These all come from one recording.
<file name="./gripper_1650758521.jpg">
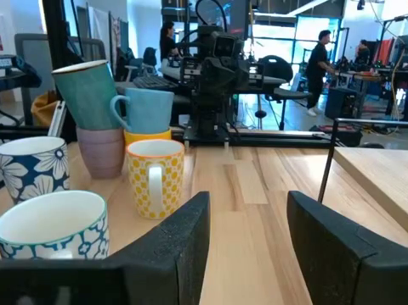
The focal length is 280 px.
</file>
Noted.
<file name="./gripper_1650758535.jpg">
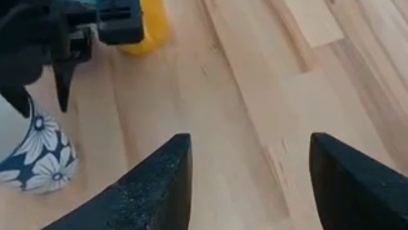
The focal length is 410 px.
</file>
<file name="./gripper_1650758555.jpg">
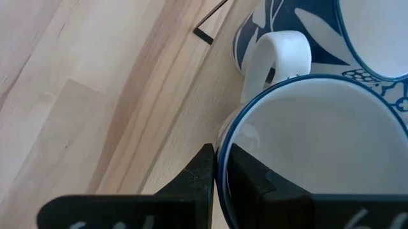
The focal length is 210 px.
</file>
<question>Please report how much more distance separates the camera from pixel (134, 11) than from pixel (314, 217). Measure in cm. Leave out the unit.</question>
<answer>26.4</answer>
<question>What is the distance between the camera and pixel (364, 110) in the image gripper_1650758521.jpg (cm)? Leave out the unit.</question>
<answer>470.5</answer>
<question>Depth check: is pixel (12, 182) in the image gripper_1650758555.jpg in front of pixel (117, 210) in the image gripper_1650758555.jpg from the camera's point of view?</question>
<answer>no</answer>
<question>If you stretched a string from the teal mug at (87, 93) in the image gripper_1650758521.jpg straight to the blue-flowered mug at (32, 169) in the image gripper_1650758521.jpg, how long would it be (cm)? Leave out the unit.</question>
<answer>15.3</answer>
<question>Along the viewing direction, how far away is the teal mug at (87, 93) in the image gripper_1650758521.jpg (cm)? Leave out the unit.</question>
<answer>46.8</answer>
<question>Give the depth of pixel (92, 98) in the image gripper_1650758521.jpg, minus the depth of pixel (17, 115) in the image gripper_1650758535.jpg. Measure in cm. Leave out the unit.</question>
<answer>11.3</answer>
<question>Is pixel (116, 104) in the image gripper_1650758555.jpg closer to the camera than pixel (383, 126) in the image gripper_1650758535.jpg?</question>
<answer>yes</answer>
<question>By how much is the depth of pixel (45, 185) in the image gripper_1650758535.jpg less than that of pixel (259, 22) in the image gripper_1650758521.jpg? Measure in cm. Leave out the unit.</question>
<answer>444.1</answer>
